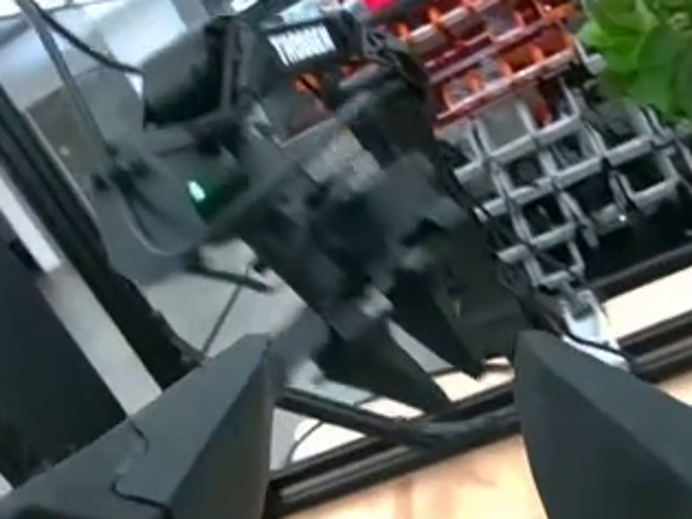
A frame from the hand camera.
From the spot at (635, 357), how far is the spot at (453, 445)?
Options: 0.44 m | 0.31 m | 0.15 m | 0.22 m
0.22 m
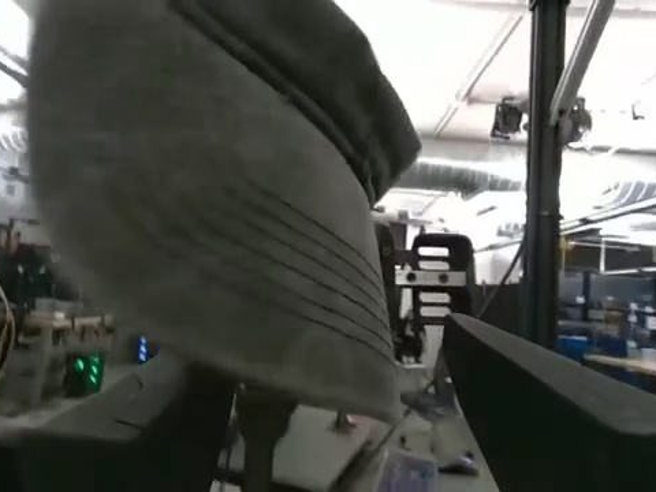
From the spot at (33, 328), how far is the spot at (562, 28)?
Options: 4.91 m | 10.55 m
4.91 m
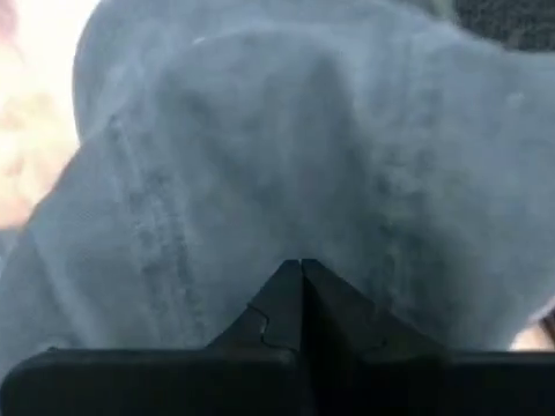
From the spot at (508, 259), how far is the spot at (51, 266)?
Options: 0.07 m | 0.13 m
0.13 m
